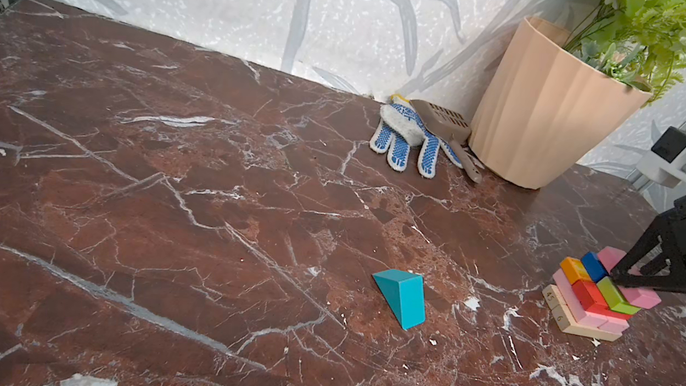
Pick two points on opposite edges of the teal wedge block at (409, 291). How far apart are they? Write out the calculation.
True size ≈ 3.7 cm
Edge pixels: (388, 304), (423, 284)
Size in the image = √((423 − 388)² + (304 − 284)²) = 40 px
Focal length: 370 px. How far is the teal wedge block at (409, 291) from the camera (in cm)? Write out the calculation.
Distance from the camera = focal length × true size ÷ size in the image = 370 × 3.7 ÷ 40 = 34.2 cm
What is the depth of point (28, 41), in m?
0.420
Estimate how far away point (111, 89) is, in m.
0.415
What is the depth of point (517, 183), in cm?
58.8
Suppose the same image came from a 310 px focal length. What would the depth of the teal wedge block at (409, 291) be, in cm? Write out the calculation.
Distance from the camera = focal length × true size ÷ size in the image = 310 × 3.7 ÷ 40 = 28.7 cm
